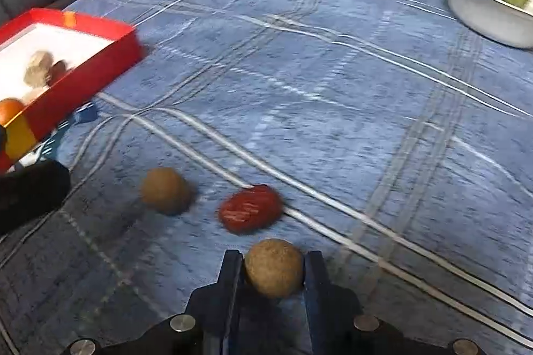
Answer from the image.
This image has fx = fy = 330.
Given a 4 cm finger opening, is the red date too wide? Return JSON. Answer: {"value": false}
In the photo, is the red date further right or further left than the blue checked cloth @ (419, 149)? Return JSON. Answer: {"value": "left"}
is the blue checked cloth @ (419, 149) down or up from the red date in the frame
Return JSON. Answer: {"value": "up"}
